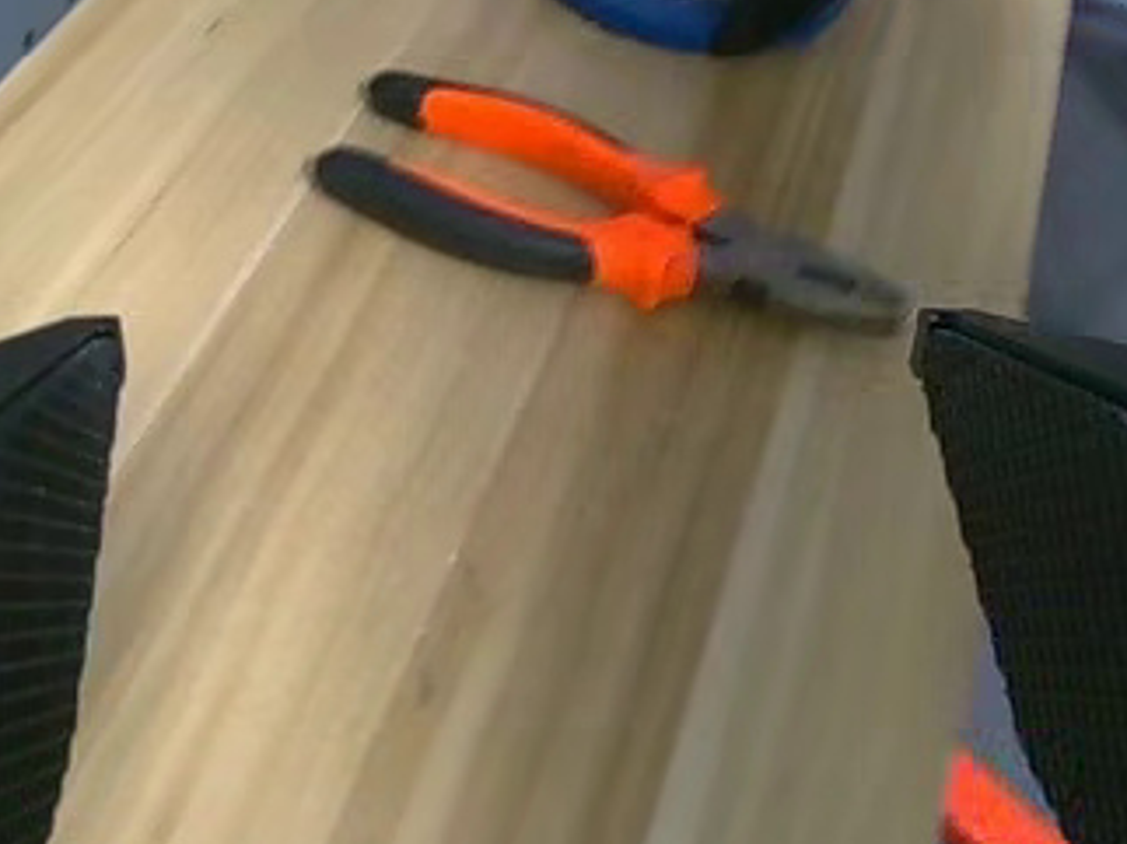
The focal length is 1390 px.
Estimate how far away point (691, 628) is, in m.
0.283
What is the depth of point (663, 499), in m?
0.305
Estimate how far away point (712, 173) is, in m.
0.382
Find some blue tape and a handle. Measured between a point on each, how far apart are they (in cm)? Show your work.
Blue tape: at (673, 15), depth ≈ 41.4 cm
Handle: at (519, 127), depth ≈ 37.3 cm
Difference in the image plane ≈ 6.1 cm
Depth difference = 41.4 - 37.3 = 4.1 cm
Straight-line distance = √(difference in the image plane² + depth difference²) = √(6.1² + 4.1²) = 7.3 cm
